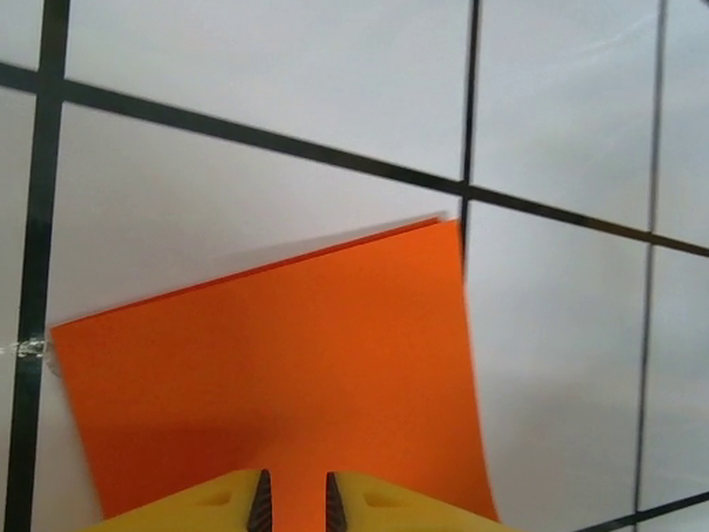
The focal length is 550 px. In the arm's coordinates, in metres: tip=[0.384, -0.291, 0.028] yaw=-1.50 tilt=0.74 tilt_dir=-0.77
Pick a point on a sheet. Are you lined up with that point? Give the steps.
Sheet: at (280, 363)
Spot straight below the gripper: (249, 469)
Offset right in the image ≈ 0.007 m
Offset up in the image ≈ 0.021 m
Image right, in the arm's axes = (cos(yaw), sin(yaw)) = (cos(-1.50), sin(-1.50)) = (0.071, -0.997)
Image up, in the arm's axes = (-sin(yaw), cos(yaw)) = (0.997, 0.071)
Move = offset right * image right + offset up * image up = 0.007 * (0.071, -0.997) + 0.021 * (0.997, 0.071) = (0.021, -0.005) m
New position = tip + move = (0.384, -0.291) + (0.021, -0.005) = (0.405, -0.296) m
Distance to move = sqrt(0.021^2 + (-0.005)^2) = 0.022 m
Lined up (within 0.02 m)? 0.022 >= 0.02, so no
